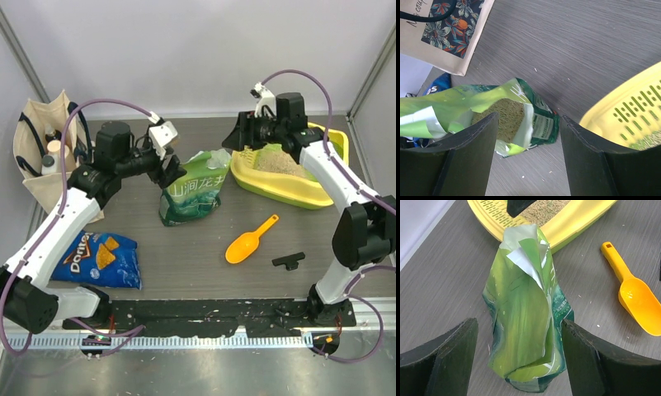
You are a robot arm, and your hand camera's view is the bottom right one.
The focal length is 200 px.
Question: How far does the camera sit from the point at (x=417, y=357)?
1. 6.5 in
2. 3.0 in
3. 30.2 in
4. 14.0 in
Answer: 2

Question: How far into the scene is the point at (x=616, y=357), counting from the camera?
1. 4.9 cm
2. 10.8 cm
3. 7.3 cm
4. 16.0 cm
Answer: 3

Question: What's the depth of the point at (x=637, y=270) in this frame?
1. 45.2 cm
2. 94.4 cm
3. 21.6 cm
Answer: 1

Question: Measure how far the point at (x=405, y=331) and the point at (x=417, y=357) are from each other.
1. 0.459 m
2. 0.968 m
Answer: 1

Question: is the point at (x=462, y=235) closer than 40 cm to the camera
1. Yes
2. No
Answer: 2

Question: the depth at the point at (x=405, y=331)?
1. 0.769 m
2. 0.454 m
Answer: 2

